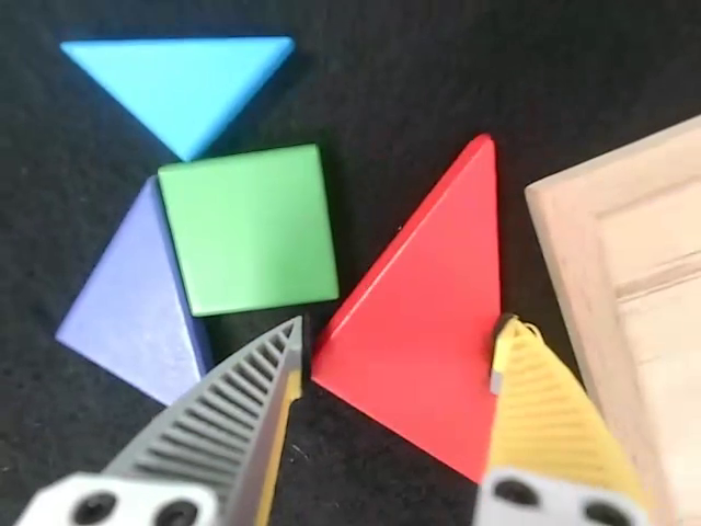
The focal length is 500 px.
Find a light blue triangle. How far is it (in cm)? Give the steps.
Location: (182, 86)
Edges: (177, 38), (180, 157)
Apparent size = sqrt((180 - 177)^2 + (157 - 38)^2) = 119 px
True size ≈ 2.2 cm
Distance from the camera = focal length * true size / apparent size = 500 * 2.2 / 119 = 9.2 cm
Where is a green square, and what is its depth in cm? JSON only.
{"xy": [250, 227], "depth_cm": 10.4}
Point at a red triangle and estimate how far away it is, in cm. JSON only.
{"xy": [427, 319], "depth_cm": 11.1}
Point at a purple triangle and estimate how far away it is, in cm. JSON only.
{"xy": [125, 306], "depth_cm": 11.1}
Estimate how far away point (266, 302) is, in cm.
10.9
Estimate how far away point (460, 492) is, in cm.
13.3
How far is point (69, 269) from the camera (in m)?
0.119
